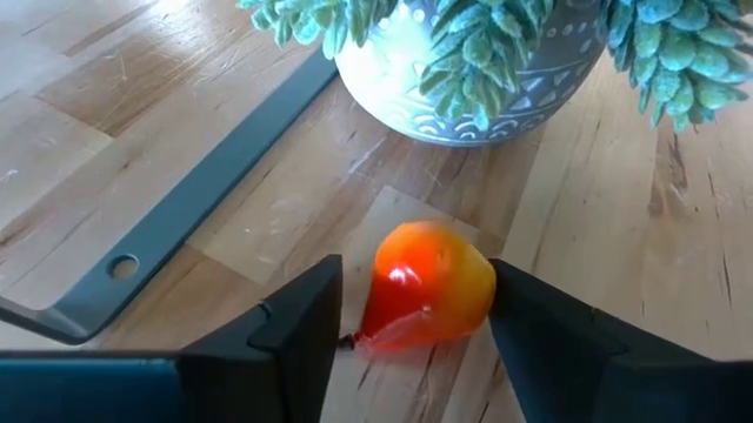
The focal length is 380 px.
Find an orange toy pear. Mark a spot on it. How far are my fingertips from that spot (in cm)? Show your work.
Where the fingertips would meet: at (414, 281), depth ~ 11.0 cm
Orange toy pear: at (432, 277), depth ~ 8.7 cm
Ahead = object depth - fingertip depth = 8.7 - 11.0 = -2.3 cm
Right of the fingertips ~ 0.2 cm
Down from the fingertips ~ -0.5 cm
Total distance = sqrt(ahead**2 + right**2 + down**2) = sqrt((-2.3)**2 + 0.2**2 + (-0.5)**2) = 2.4 cm
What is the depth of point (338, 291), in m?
0.096
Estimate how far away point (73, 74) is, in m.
0.141
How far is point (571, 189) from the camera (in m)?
0.137
